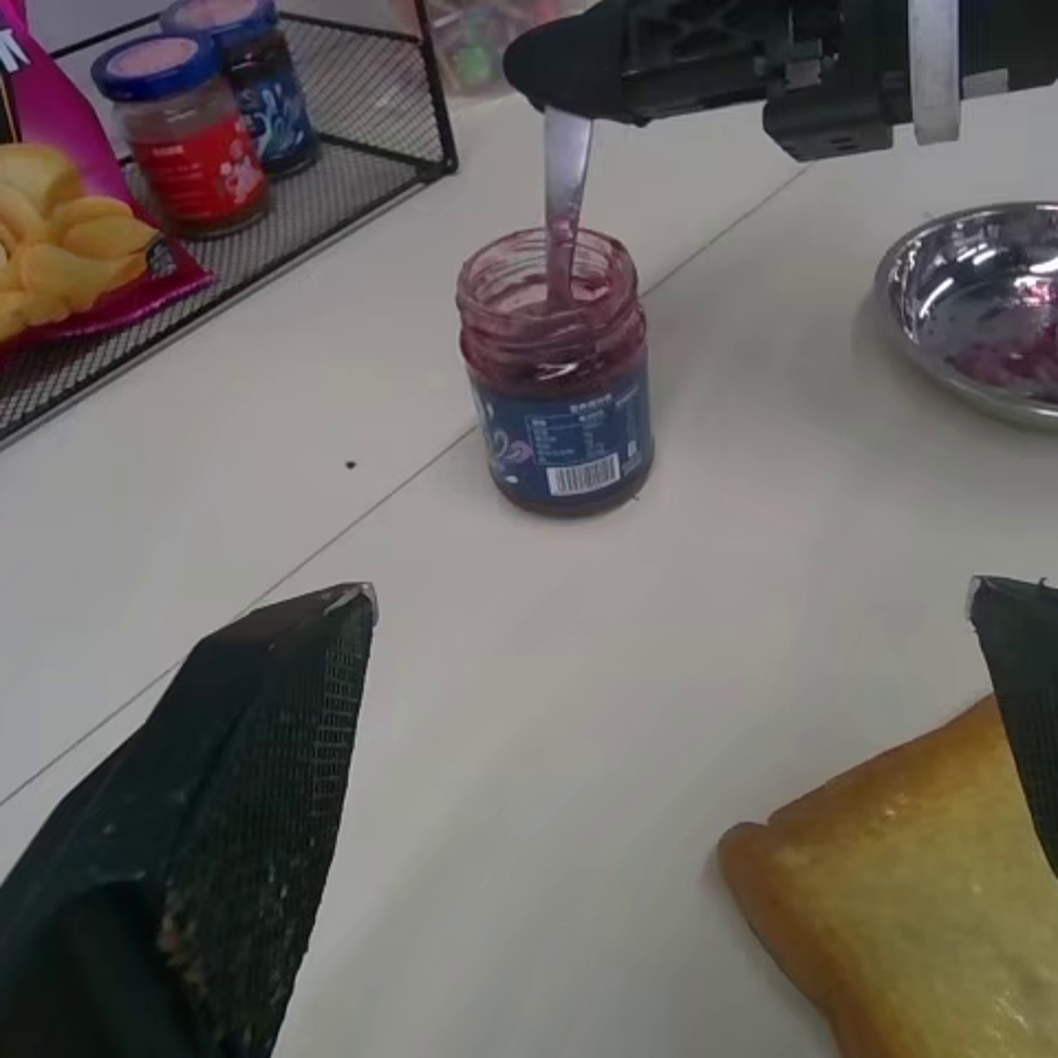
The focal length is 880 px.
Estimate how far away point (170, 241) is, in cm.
40.0
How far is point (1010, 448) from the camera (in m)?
0.300
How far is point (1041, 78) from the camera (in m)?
0.195
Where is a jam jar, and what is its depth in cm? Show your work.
Position in the image: (552, 375)
Endpoints: (470, 379), (646, 364)
Span in the image = √((646 - 470)² + (379 - 364)²) = 177 px
True span ≈ 5.3 cm
Depth = focal length · true span / span in the image = 880 · 5.3 / 177 = 26.4 cm
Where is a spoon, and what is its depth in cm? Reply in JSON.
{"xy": [567, 186], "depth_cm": 25.0}
